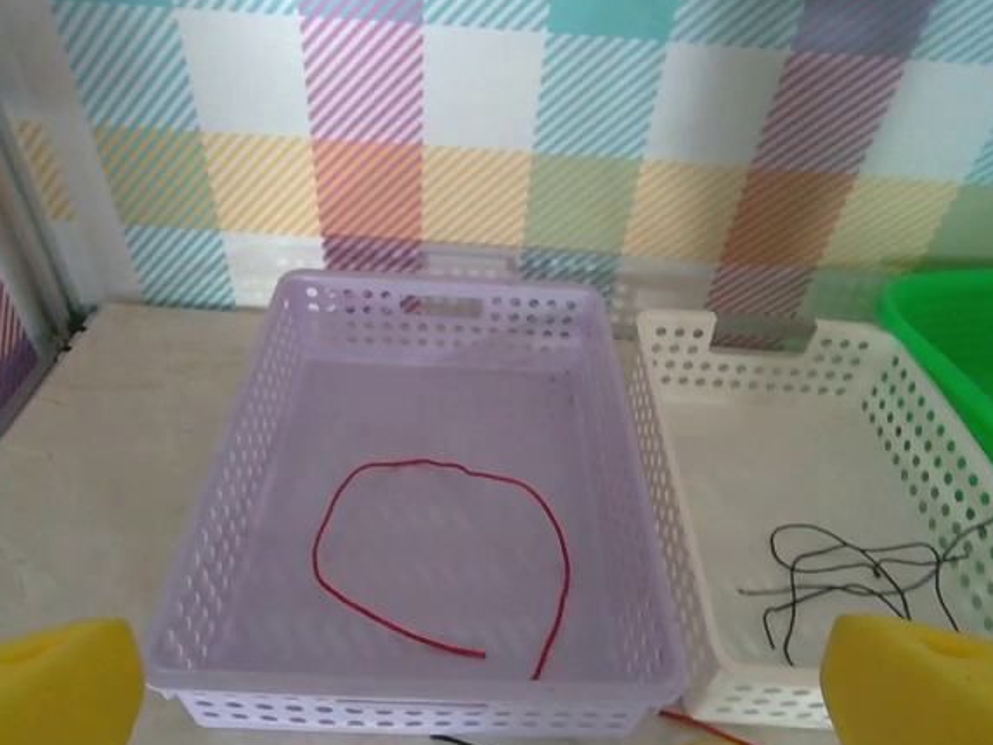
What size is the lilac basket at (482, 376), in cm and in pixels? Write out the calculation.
Physical size ≈ 25.0 cm
Edges: (199, 497), (649, 512)
Size in pixels = √((649 − 199)² + (512 − 497)²) = 450 px
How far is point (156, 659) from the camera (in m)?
0.312
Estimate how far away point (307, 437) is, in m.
0.517
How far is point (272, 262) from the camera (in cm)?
61.0
